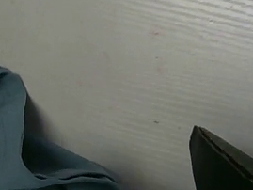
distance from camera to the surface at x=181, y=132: 21.6cm
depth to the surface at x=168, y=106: 21.7cm
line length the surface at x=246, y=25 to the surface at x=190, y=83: 4.3cm
